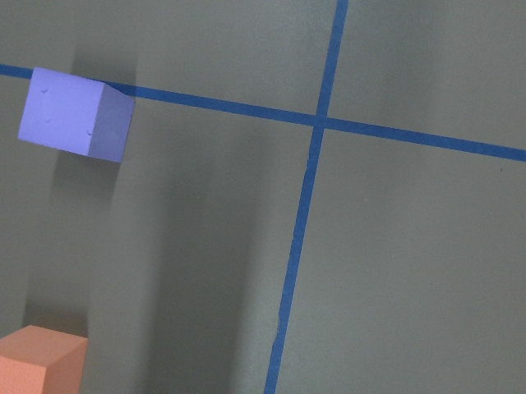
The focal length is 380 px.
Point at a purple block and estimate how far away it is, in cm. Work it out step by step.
Location: (76, 124)
Edge pixels: (68, 151), (85, 77)
Apparent size = sqrt((85 - 68)**2 + (151 - 77)**2) = 76 px
True size ~ 6.0 cm
Depth = focal length * true size / apparent size = 380 * 6.0 / 76 = 30.0 cm
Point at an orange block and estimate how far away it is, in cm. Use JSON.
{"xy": [36, 361], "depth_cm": 30.6}
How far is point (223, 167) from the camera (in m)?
0.354
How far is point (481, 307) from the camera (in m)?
0.338
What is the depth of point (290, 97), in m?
0.350
